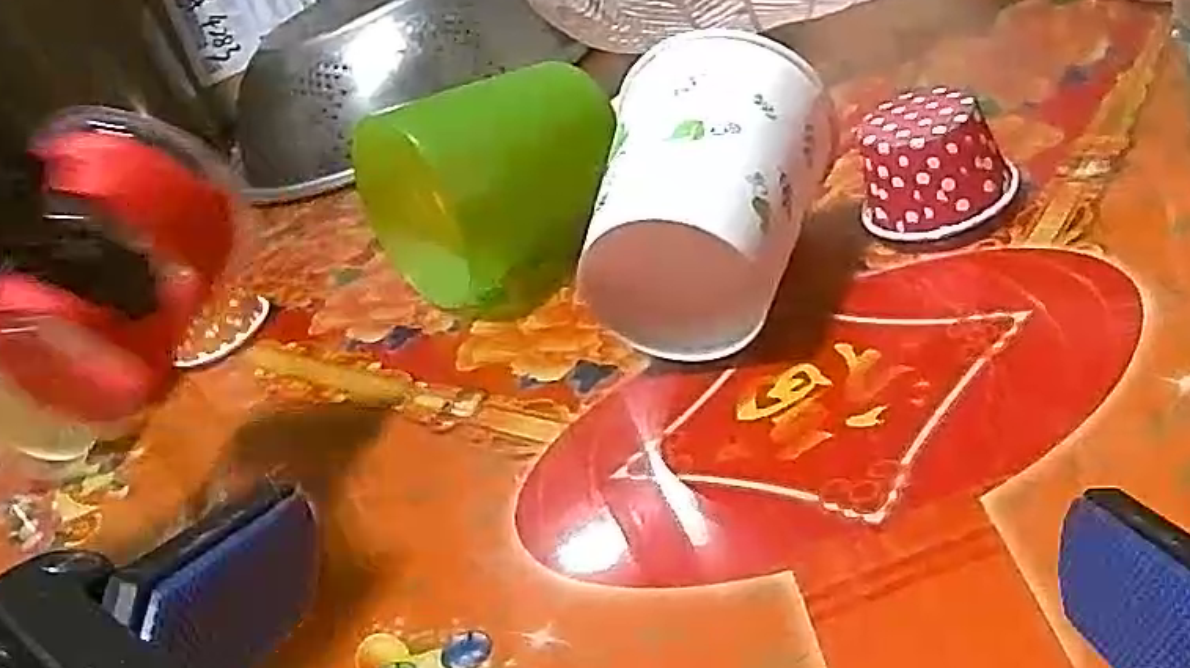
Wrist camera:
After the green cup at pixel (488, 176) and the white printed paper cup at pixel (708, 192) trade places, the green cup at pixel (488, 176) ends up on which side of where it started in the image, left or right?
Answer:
right
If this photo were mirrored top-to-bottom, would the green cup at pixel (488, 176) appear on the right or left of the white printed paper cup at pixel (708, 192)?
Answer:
left
